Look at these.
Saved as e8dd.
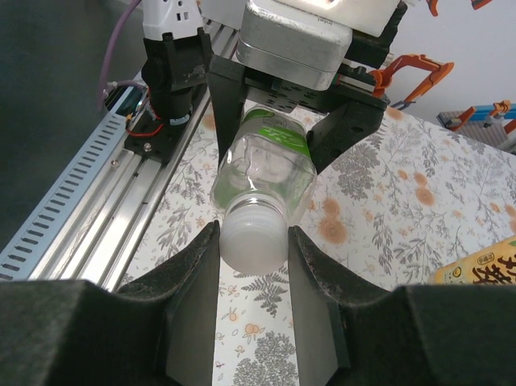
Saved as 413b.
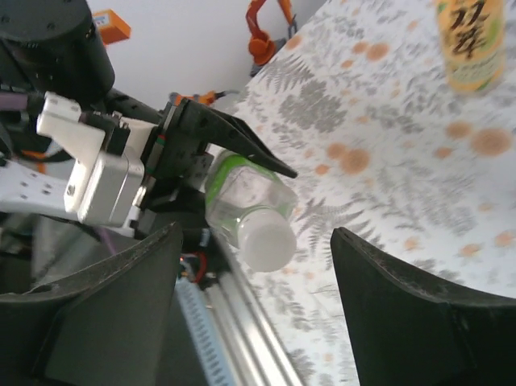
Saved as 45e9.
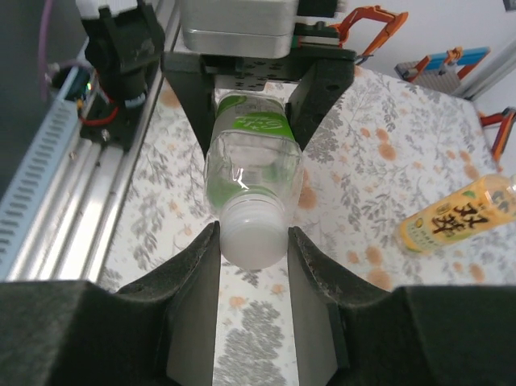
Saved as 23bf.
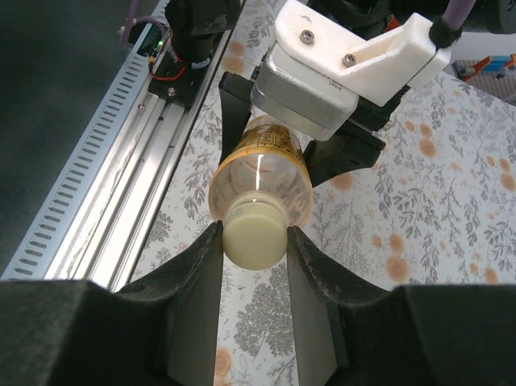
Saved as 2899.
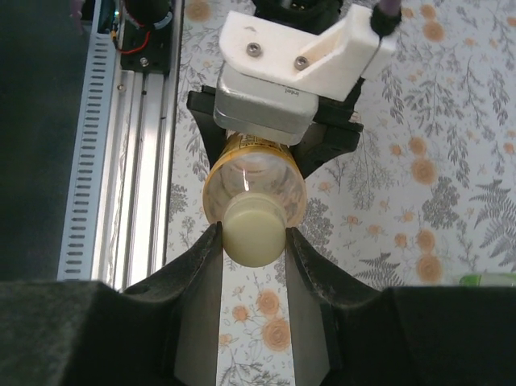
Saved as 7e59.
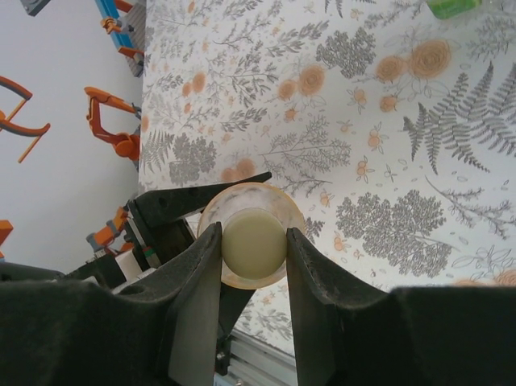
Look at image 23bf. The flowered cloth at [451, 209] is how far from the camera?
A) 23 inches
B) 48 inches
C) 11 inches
A
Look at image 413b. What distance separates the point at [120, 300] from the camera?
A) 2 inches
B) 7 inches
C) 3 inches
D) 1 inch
C
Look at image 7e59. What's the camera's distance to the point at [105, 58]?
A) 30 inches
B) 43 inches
A
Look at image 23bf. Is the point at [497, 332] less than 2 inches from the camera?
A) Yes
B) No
A
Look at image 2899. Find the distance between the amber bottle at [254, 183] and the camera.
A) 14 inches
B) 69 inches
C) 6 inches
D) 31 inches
C
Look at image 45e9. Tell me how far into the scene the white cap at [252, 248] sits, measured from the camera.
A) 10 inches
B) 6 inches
B
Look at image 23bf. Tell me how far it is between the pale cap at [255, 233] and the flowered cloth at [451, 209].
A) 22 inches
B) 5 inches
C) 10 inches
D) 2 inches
A
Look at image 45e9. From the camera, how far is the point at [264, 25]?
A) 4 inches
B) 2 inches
A
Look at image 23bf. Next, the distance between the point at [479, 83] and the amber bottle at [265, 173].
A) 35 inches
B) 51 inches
A
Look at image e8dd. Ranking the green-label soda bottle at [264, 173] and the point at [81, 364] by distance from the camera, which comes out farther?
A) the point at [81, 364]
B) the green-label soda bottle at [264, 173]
B
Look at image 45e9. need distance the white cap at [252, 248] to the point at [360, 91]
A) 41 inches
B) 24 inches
B
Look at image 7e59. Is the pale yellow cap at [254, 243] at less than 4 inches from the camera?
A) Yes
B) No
B
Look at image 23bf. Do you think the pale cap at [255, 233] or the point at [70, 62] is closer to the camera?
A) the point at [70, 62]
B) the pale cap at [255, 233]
B
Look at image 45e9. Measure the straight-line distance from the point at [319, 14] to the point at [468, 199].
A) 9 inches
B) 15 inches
B
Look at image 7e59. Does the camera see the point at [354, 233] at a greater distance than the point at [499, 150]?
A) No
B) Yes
B
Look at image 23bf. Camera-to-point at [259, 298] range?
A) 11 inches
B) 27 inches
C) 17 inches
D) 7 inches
C
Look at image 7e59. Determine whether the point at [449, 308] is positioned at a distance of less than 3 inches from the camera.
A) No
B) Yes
B
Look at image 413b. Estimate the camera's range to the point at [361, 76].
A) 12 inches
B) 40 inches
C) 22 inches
C
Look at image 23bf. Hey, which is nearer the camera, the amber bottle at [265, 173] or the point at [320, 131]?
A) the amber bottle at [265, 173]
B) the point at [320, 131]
B
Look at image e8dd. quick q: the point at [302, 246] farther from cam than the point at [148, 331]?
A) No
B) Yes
B
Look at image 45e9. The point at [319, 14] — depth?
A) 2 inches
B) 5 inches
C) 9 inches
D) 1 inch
B
